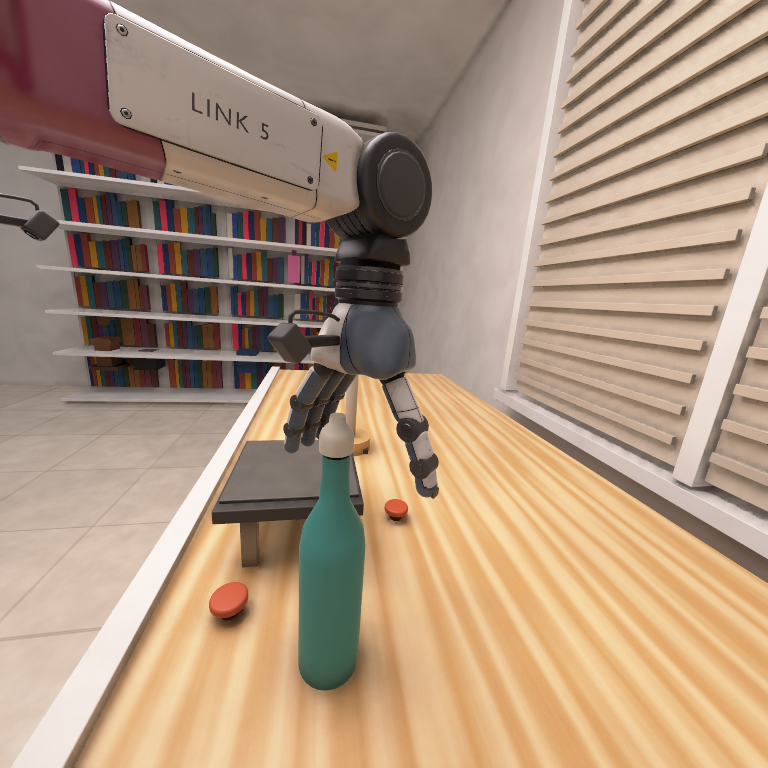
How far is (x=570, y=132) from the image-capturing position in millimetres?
1281

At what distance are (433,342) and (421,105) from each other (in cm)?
217.4

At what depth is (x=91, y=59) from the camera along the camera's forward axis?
14.3 centimetres

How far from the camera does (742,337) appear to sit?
0.73m

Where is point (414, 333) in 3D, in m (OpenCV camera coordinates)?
(0.345, -0.571, 3.692)

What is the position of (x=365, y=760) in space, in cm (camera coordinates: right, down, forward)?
(-1.6, 33.0, 28.7)

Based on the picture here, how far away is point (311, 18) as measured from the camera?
2.14 metres

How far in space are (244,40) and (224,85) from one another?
3.35m

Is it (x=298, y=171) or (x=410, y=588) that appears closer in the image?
(x=298, y=171)

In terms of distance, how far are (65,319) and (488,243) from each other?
14.949ft

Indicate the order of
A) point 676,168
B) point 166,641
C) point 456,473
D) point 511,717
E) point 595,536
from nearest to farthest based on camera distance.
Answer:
point 511,717, point 166,641, point 595,536, point 456,473, point 676,168

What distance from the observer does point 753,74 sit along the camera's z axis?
2.362 ft

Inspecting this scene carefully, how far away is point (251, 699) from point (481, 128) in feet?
9.60

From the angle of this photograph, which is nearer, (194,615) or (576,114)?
(194,615)

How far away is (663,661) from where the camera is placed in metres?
0.39

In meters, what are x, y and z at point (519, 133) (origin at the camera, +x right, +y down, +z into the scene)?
(0.750, -1.386, 1.806)

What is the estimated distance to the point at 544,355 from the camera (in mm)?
1401

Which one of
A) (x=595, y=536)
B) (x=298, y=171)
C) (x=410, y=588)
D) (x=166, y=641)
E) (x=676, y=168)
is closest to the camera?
(x=298, y=171)

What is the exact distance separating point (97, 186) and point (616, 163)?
421.8cm

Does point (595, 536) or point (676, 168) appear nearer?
point (595, 536)

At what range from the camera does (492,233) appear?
6.780 ft

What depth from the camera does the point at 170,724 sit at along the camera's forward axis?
0.30 metres

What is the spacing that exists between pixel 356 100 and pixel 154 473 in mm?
3554
